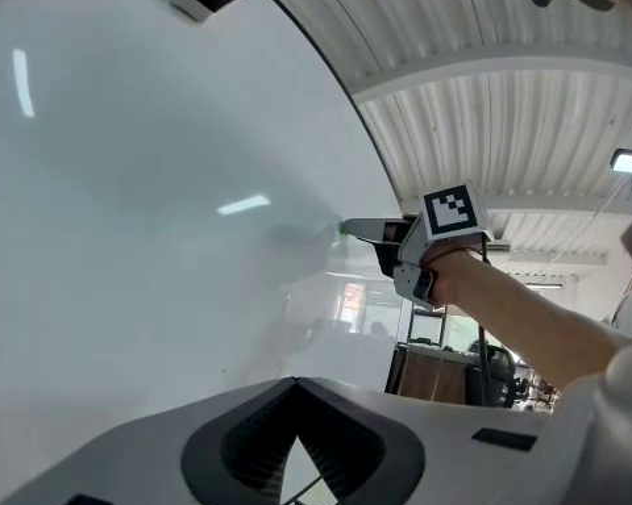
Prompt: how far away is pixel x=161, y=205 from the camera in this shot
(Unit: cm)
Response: ~12.4 centimeters.

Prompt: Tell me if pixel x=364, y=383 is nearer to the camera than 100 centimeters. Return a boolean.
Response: True

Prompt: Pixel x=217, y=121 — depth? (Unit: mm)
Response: ~161 millimeters.

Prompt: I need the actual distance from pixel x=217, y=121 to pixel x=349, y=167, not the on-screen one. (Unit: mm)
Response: ~283 millimeters.

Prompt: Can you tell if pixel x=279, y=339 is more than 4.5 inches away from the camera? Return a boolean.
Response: True

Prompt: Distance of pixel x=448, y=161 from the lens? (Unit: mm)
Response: ~1824 millimeters.

